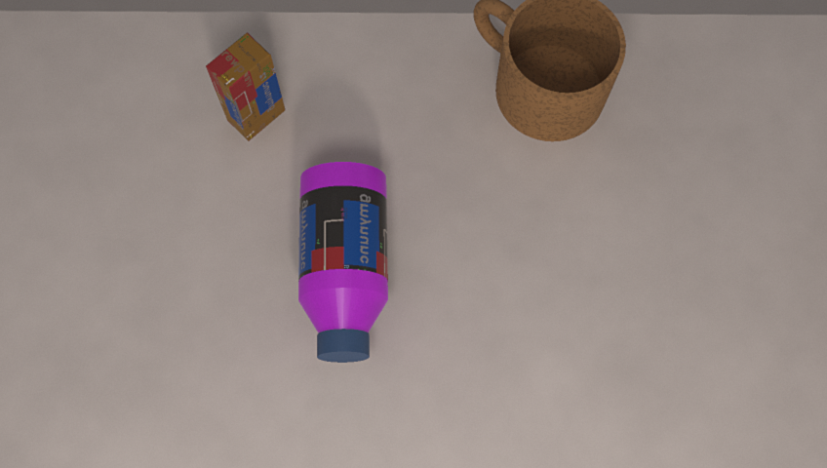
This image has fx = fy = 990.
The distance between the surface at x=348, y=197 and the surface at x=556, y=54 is 19 centimeters.
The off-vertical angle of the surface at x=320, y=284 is 64 degrees.
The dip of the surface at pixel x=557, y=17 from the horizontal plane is 90 degrees.
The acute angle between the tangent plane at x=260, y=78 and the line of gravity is 0 degrees.
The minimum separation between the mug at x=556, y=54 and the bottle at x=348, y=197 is 9 centimeters.
